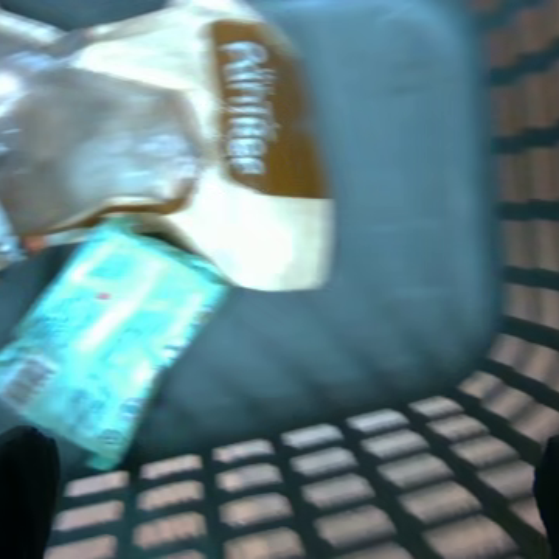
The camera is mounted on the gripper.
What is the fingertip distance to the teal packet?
0.161 m
